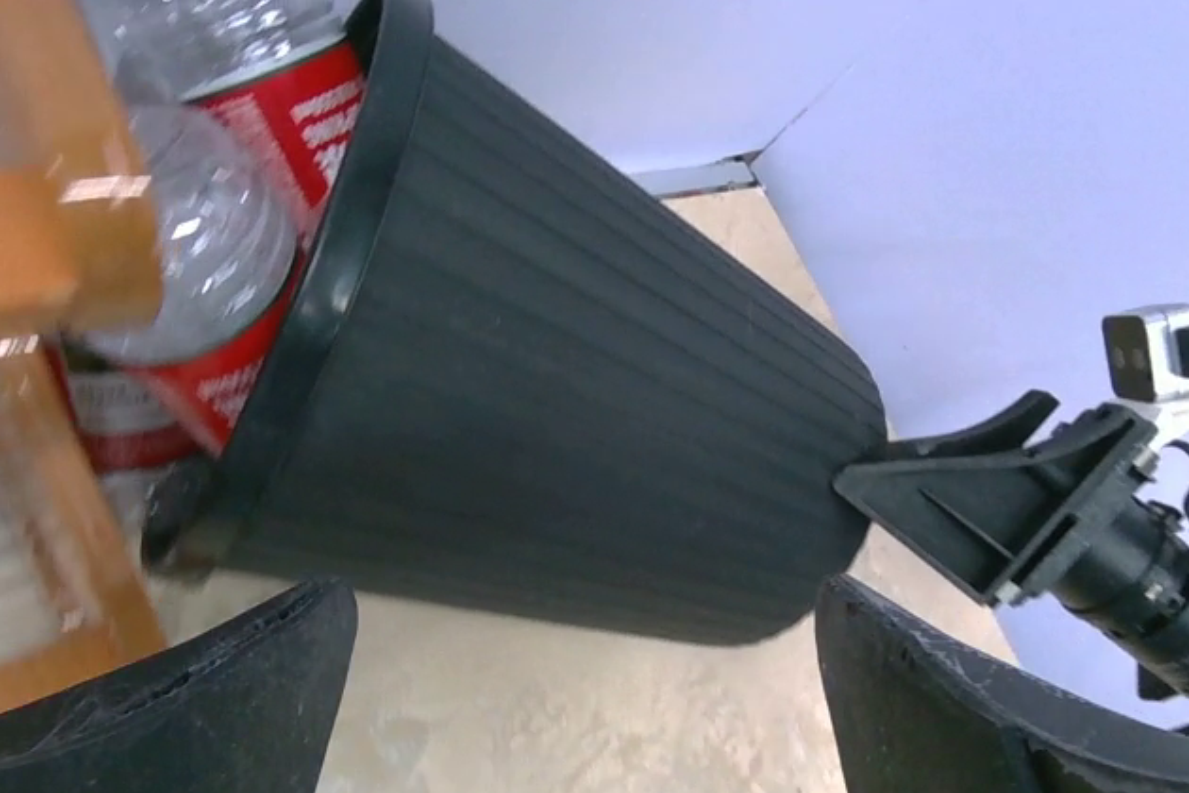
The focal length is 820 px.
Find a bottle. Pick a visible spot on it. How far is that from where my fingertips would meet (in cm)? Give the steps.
Where the fingertips would meet: pixel (582, 591), depth ≈ 14.8 cm
Bottle: pixel (231, 244), depth ≈ 20.2 cm
Ahead = object depth - fingertip depth = 20.2 - 14.8 = 5.4 cm
Right of the fingertips ≈ -9.1 cm
Down from the fingertips ≈ -7.8 cm
Total distance = sqrt(ahead^2 + right^2 + down^2) = sqrt(5.4^2 + (-9.1)^2 + (-7.8)^2) = 13.1 cm
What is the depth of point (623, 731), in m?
0.463
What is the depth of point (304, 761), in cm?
12.5
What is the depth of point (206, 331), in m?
0.205
